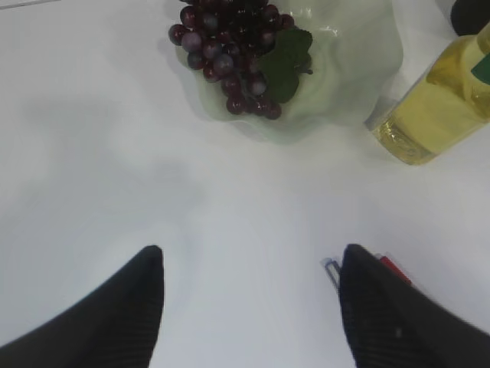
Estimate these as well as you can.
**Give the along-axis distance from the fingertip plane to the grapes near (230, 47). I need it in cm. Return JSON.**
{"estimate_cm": 27.6}

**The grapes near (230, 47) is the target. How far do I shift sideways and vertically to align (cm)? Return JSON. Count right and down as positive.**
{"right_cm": -1.9, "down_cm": -5.4}

